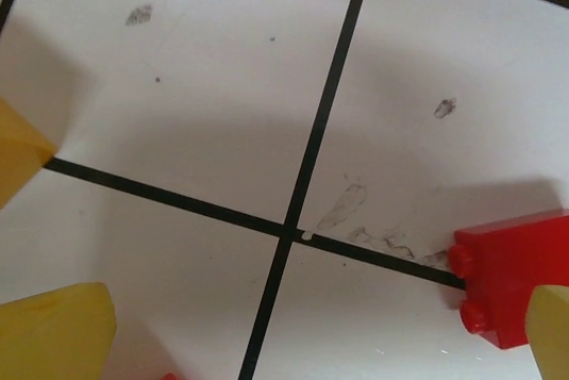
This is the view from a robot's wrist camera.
Toward the tiles at x=321, y=311: must the red lego at x=534, y=262 shift left or right in the frame? left
Determine whether a 44mm forward translation of the gripper moves the fingertips beyond the point level with the tiles at x=321, y=311. Yes or no? yes
